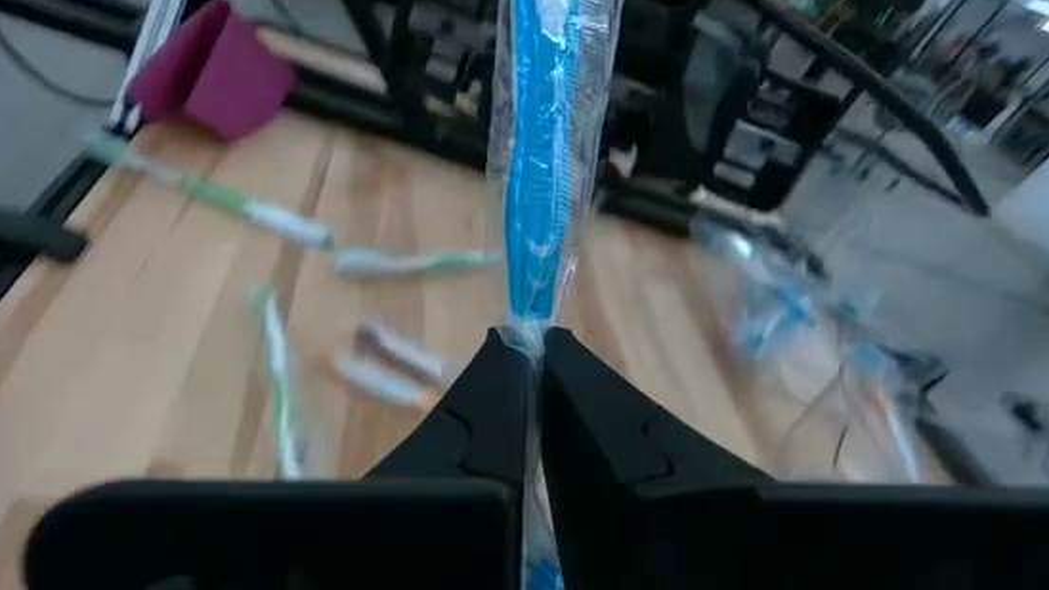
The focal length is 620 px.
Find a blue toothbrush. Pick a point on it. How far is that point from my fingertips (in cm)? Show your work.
Where the fingertips would meet: at (532, 354), depth ≈ 10.9 cm
Blue toothbrush: at (545, 54), depth ≈ 10.5 cm
Forward = object depth − fingertip depth = 10.5 − 10.9 = -0.4 cm
Right of the fingertips ≈ 0.2 cm
Down from the fingertips ≈ -5.2 cm
Distance = √(forward² + right² + down²) = √((-0.4)² + 0.2² + (-5.2)²) = 5.2 cm
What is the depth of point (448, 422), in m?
0.071
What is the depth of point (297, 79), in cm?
59.6
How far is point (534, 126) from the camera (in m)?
0.104
